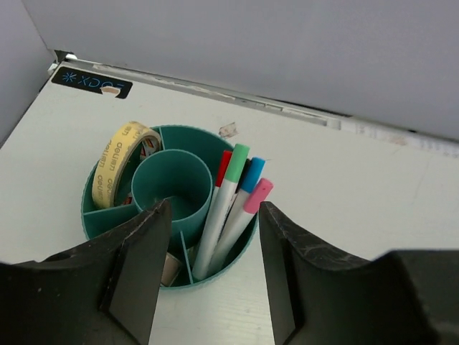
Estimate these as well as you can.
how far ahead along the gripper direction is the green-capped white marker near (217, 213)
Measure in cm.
Around 4.2 centimetres
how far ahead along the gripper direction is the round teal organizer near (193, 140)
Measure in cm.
Around 12.4 centimetres
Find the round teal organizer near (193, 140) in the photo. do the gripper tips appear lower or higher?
Lower
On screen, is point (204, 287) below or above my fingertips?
Below
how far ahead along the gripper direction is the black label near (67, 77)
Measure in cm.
Around 28.4 centimetres
